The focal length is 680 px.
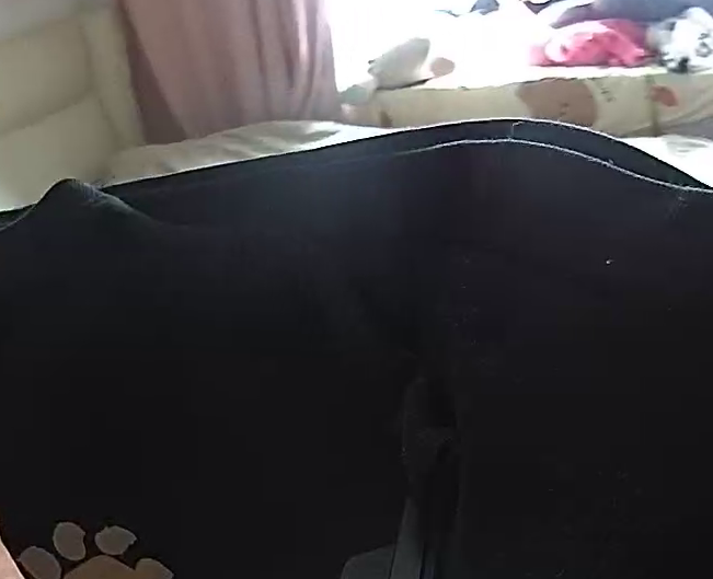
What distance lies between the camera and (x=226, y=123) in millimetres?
2065

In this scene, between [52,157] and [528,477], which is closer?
[528,477]

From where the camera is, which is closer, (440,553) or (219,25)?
(440,553)

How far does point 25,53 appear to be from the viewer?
178.9 centimetres

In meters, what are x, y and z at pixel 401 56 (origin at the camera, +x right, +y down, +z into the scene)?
(0.112, -0.672, 1.948)

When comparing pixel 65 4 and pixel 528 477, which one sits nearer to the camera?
pixel 528 477

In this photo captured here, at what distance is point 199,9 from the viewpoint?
6.471ft

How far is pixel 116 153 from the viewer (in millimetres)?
2066

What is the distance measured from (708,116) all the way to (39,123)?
6.044 feet

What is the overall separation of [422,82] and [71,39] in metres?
1.092

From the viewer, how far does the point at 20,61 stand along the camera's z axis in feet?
5.797

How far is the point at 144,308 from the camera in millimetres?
177

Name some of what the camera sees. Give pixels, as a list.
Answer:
- small black garment (596, 331)

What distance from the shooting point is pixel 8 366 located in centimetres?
18.5

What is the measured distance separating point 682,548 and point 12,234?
18.8 centimetres

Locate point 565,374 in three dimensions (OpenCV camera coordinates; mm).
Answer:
(29, 12, 95)

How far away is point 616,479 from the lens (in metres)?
0.085

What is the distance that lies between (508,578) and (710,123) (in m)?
1.902
